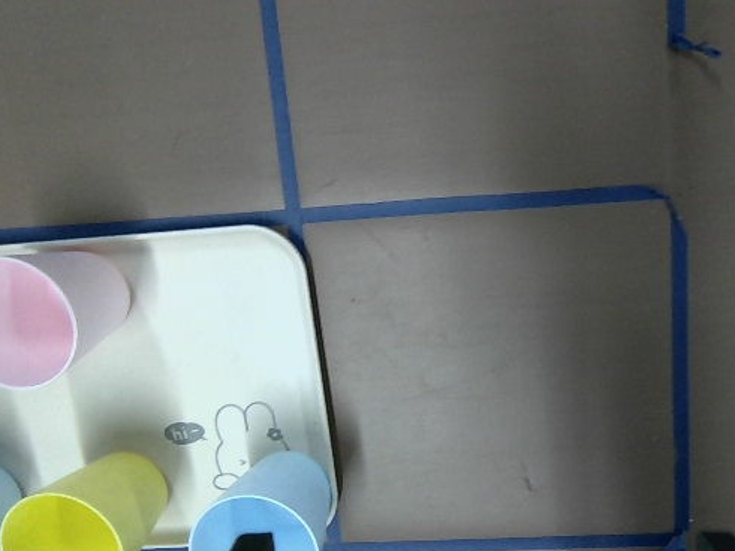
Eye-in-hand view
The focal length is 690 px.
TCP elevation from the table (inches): 12
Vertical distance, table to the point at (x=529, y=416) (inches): 0
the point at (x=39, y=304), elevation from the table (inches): 1
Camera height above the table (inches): 17
